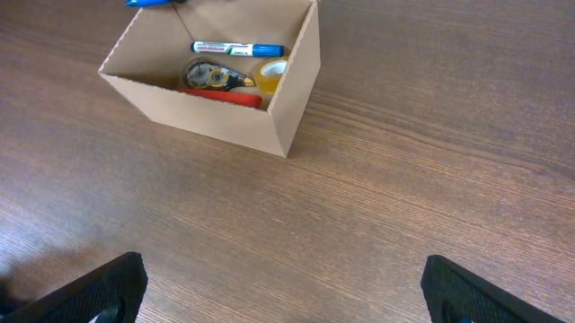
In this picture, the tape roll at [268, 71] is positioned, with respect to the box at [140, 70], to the right.
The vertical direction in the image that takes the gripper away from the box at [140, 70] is down.
